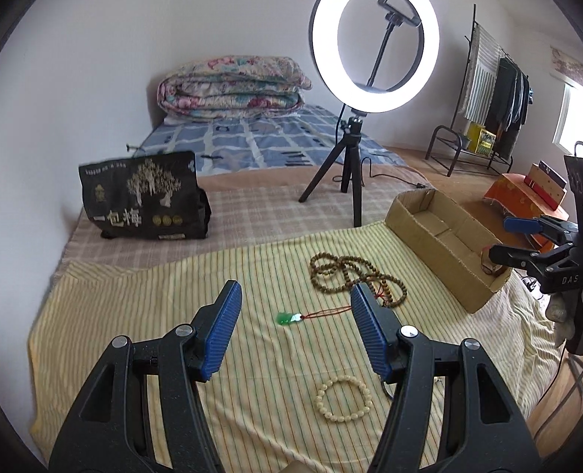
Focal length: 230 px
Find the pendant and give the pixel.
x=288, y=318

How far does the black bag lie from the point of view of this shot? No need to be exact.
300 millimetres.

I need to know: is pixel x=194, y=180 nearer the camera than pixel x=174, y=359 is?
No.

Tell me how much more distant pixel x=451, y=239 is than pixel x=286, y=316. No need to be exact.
132 millimetres.

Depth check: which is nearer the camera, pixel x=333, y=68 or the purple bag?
I can't find the purple bag in this picture.

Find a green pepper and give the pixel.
This image doesn't seem to have a green pepper in it.

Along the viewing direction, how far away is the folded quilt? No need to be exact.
881 millimetres.

